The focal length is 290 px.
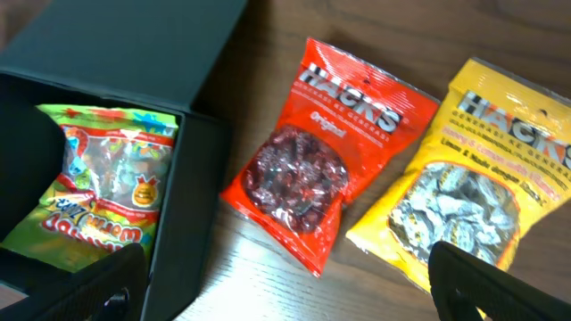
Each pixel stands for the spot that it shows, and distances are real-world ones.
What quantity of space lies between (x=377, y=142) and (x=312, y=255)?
104 mm

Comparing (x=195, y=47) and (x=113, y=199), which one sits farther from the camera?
(x=113, y=199)

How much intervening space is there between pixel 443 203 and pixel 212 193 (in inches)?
7.60

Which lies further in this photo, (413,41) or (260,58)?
(260,58)

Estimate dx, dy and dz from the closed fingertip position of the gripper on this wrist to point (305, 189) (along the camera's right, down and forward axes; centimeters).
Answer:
(1.8, -1.0, 13.8)

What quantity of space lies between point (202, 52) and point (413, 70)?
6.80 inches

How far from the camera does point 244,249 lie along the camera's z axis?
0.913 ft

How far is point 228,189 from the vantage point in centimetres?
25.8

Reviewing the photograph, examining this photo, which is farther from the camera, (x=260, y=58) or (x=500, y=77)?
(x=260, y=58)

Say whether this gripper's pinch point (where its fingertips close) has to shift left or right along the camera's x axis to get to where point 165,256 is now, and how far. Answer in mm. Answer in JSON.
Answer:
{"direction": "left", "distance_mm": 90}

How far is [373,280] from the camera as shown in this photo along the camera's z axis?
249 mm

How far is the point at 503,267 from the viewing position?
0.20 meters

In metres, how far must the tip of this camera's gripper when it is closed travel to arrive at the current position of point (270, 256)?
0.19

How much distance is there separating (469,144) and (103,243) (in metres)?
0.34

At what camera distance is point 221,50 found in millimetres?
222

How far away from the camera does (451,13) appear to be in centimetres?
23.4

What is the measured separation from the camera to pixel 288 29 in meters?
0.27

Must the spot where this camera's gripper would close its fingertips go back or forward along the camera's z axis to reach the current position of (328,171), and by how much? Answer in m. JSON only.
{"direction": "forward", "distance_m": 0.132}

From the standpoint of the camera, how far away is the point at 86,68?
0.763 feet

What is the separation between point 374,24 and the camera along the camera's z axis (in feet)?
0.82

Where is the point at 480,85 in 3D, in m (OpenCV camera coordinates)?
(0.149, -0.056, 0.217)

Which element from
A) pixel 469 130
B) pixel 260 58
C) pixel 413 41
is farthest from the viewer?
pixel 260 58

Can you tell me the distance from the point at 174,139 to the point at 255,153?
95mm

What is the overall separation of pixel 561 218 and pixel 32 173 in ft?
1.56

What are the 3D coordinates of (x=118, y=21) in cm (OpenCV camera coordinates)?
(-14.5, -12.1, 25.2)

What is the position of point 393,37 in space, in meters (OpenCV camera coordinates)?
(0.094, -0.104, 0.245)

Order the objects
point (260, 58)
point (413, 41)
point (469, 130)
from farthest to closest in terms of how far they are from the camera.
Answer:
point (260, 58)
point (413, 41)
point (469, 130)
